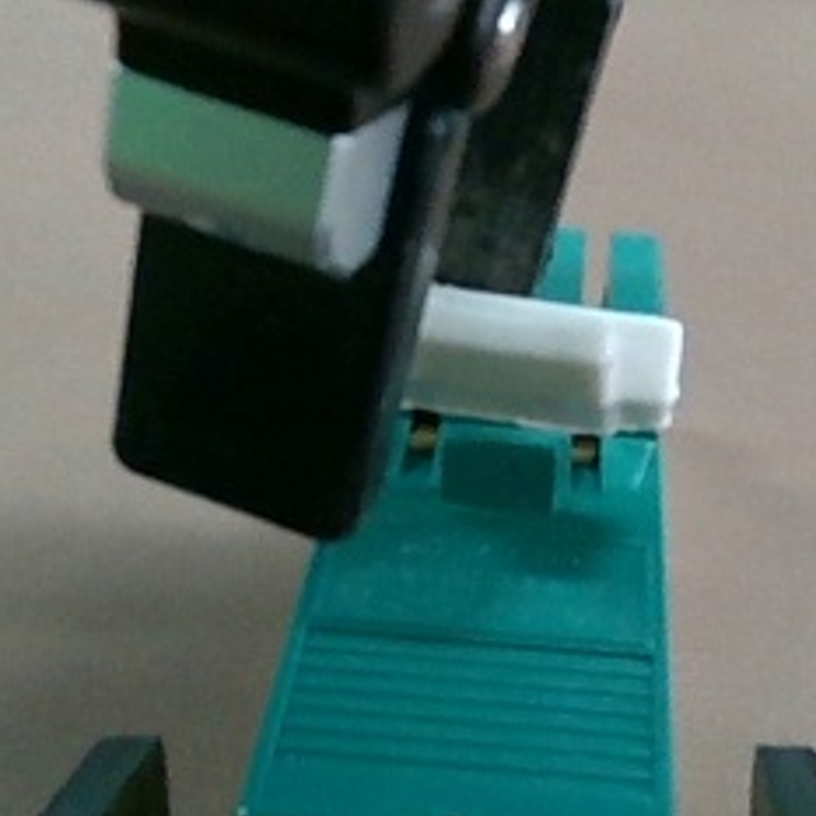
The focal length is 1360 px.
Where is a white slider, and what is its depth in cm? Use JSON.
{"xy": [576, 369], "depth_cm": 14.5}
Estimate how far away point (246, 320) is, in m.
0.113
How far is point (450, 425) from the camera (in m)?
0.176
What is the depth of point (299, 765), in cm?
13.4
